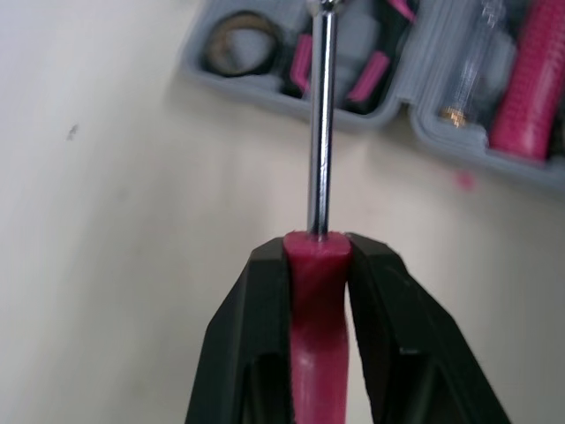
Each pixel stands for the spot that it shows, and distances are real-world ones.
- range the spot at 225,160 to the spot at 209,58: 2.1 inches.
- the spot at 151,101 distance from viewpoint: 8.1 inches.
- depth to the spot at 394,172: 6.7 inches.
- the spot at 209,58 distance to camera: 7.2 inches.
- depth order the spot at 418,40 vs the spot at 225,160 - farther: The spot at 225,160.
